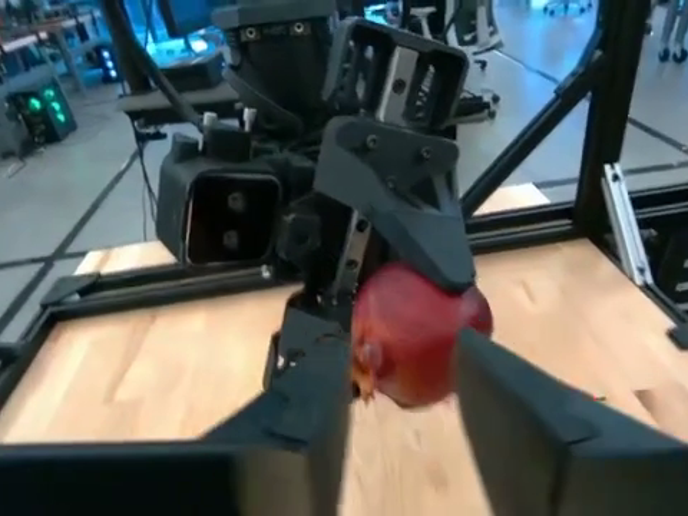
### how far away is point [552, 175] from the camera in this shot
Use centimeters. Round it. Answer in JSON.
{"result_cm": 241}

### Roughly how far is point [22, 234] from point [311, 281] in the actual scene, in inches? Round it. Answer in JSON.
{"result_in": 129}

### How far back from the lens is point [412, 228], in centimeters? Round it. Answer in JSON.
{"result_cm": 15}

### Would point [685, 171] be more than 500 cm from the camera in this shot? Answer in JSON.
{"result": false}

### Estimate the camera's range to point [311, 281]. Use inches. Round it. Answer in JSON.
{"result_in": 9}

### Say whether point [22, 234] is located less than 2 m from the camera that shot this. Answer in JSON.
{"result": false}

